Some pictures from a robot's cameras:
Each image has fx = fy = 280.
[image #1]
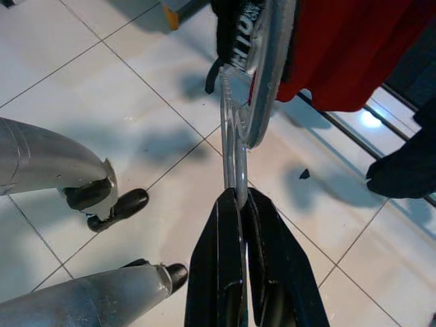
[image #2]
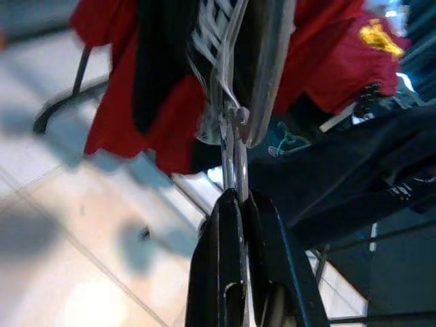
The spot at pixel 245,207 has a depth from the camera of 3.7 inches.
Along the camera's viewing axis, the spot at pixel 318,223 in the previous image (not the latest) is 31.7 inches out.
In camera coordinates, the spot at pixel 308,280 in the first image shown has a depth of 2.7 inches.
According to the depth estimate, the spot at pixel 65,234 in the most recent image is 30.3 inches from the camera.
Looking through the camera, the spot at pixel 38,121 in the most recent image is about 28.5 inches away.
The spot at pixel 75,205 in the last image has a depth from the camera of 32.2 inches.
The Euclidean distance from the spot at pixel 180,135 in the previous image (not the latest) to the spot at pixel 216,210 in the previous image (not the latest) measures 30.3 inches.
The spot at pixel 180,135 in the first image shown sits 33.3 inches from the camera.
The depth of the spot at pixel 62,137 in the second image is 34.8 inches.
